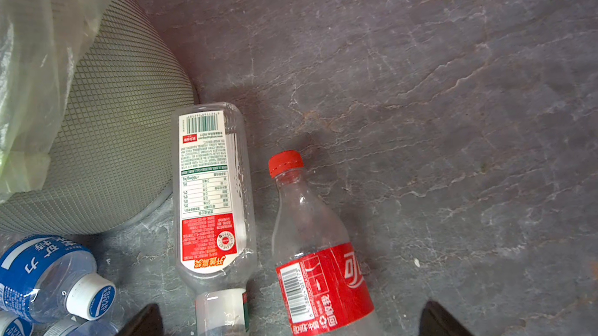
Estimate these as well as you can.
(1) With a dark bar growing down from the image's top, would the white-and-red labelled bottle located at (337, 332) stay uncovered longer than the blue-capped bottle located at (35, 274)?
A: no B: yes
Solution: B
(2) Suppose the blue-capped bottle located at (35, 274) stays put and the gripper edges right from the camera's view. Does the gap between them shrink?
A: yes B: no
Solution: B
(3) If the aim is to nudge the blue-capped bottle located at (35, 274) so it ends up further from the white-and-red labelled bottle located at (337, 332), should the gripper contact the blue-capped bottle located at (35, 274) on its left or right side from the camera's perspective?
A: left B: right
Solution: B
